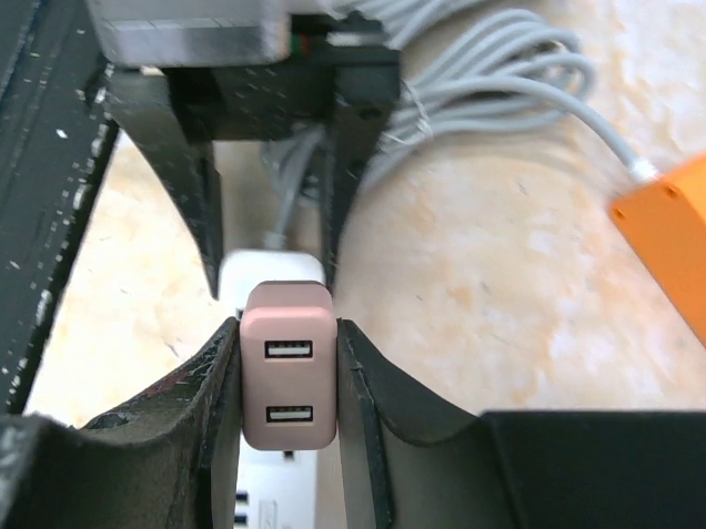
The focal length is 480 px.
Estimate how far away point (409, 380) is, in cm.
9.6
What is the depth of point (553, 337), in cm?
25.6
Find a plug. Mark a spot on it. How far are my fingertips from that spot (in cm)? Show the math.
Where the fingertips would meet: pixel (295, 332), depth ≈ 14.9 cm
Plug: pixel (286, 379), depth ≈ 12.5 cm
Ahead = object depth - fingertip depth = 12.5 - 14.9 = -2.4 cm
Right of the fingertips ≈ -0.1 cm
Down from the fingertips ≈ 0.9 cm
Straight-line distance = √(ahead² + right² + down²) = √((-2.4)² + (-0.1)² + 0.9²) = 2.6 cm
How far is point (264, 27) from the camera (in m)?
0.102
